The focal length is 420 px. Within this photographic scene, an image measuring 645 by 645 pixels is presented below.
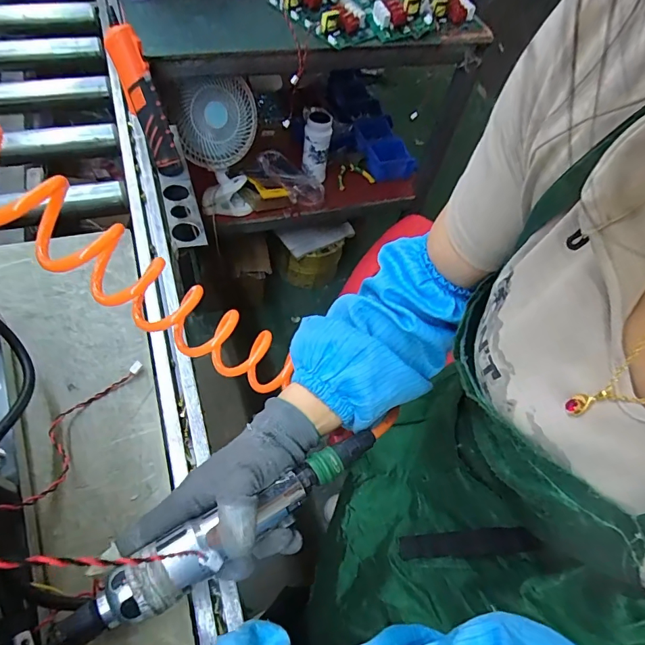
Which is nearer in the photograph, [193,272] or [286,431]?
[286,431]

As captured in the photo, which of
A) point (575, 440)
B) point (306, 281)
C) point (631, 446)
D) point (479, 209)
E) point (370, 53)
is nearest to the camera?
point (631, 446)

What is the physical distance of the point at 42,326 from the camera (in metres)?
0.464

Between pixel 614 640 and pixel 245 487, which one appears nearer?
pixel 245 487

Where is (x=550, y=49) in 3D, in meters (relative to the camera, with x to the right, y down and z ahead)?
(0.110, -0.132, 0.227)

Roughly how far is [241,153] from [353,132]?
0.446 metres

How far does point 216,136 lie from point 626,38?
909 mm

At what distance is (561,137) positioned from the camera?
8.82 inches

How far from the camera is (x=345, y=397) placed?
1.118 feet

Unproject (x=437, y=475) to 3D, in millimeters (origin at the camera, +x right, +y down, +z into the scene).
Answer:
(133, 183, 488)

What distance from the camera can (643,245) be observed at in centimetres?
19.7

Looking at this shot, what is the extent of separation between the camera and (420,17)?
94.5 centimetres

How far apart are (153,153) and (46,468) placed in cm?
48.9

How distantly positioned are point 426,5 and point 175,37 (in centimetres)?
52.2

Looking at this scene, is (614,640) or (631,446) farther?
(614,640)

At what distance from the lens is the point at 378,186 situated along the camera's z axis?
1299 mm

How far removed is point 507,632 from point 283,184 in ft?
3.519

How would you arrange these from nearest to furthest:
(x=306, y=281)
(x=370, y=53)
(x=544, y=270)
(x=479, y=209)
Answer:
(x=544, y=270)
(x=479, y=209)
(x=370, y=53)
(x=306, y=281)

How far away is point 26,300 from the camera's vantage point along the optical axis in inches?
18.74

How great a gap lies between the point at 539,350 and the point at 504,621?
0.489ft

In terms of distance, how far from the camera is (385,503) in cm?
58.2

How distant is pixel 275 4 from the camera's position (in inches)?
36.54

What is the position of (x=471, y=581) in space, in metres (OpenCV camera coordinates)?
(0.154, 0.271, 0.423)
